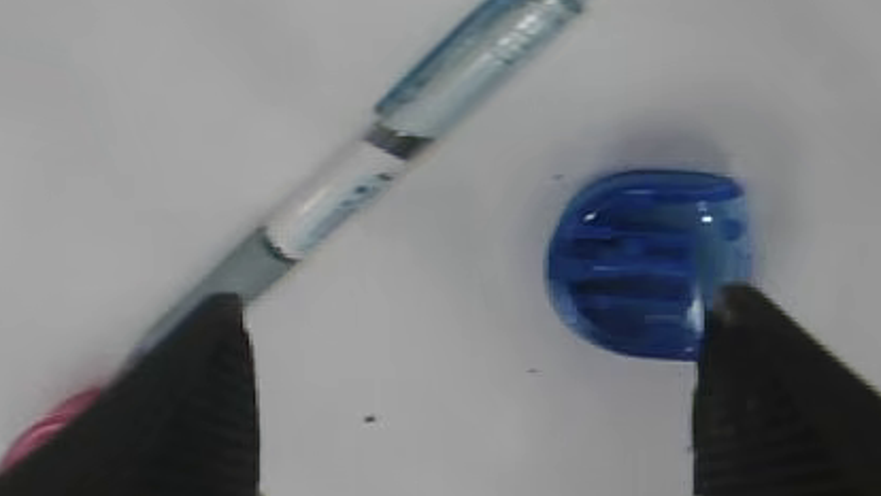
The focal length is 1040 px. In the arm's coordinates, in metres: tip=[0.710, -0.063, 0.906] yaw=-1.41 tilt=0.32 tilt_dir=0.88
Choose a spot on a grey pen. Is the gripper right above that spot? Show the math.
Grey pen: at (524, 13)
Going straight down, the gripper lands at: (565, 120)
Error right in the image ≈ -0.009 m
Error up in the image ≈ 0.024 m
Image right, in the arm's axes = (cos(yaw), sin(yaw)) = (cos(-1.41), sin(-1.41)) = (0.160, -0.987)
Image up, in the arm's axes = (-sin(yaw), cos(yaw)) = (0.987, 0.160)
Move = error right × image right + error up × image up = -0.009 × (0.160, -0.987) + 0.024 × (0.987, 0.160) = (0.022, 0.013) m
New position = tip + move = (0.710, -0.063) + (0.022, 0.013) = (0.732, -0.050) m
Distance to move = √(0.022² + 0.013²) = 0.026 m
Lined up (within 0.02 m)? 0.026 ≥ 0.02, so no
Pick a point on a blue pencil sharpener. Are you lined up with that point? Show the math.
Blue pencil sharpener: at (647, 245)
Going straight down, the gripper lands at: (565, 120)
Error right in the image ≈ 0.019 m
Error up in the image ≈ -0.021 m
Image right, in the arm's axes = (cos(yaw), sin(yaw)) = (cos(-1.41), sin(-1.41)) = (0.160, -0.987)
Image up, in the arm's axes = (-sin(yaw), cos(yaw)) = (0.987, 0.160)
Move = error right × image right + error up × image up = 0.019 × (0.160, -0.987) + (-0.021) × (0.987, 0.160) = (-0.018, -0.022) m
New position = tip + move = (0.710, -0.063) + (-0.018, -0.022) = (0.692, -0.085) m
Distance to move = √((-0.018)² + (-0.022)²) = 0.028 m
Lined up (within 0.02 m)? 0.028 ≥ 0.02, so no
